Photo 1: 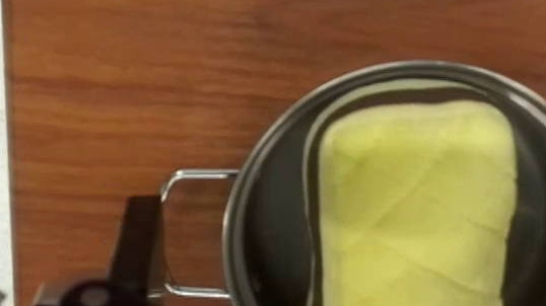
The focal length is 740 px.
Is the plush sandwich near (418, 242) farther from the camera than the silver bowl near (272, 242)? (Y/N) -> N
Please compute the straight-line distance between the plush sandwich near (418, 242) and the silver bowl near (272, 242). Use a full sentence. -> The distance of the plush sandwich near (418, 242) from the silver bowl near (272, 242) is about 45 mm.
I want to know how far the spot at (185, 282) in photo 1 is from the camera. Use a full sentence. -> The spot at (185, 282) in photo 1 is at a depth of 235 mm.
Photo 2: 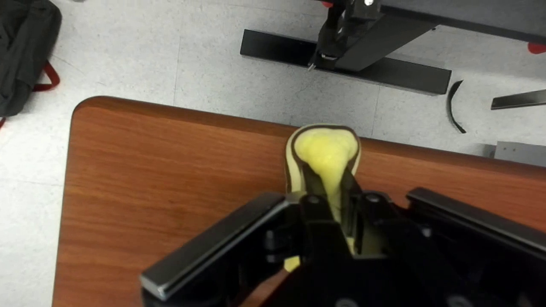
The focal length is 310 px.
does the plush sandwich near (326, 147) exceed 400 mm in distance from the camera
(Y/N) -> N
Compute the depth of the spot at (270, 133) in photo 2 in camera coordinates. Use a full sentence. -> The spot at (270, 133) in photo 2 sits 205 mm from the camera.
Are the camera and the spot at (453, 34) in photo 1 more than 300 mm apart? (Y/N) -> N
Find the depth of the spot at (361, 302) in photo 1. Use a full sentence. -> The estimated depth of the spot at (361, 302) in photo 1 from the camera is 172 mm.
